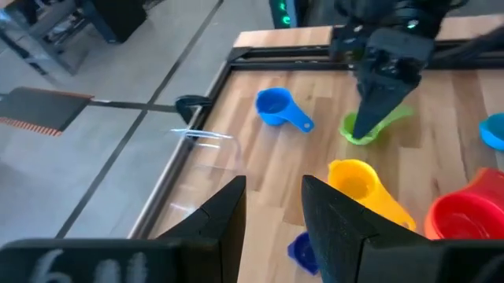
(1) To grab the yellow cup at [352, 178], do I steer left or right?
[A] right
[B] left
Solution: [A] right
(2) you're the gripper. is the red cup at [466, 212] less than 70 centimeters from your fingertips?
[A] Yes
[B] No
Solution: [A] Yes
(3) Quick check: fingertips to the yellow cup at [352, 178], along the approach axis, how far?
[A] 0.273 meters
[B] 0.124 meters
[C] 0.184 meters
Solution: [A] 0.273 meters
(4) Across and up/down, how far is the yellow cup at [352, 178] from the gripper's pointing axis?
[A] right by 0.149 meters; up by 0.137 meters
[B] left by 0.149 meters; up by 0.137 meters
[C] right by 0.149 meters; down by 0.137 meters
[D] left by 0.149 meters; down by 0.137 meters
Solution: [C] right by 0.149 meters; down by 0.137 meters
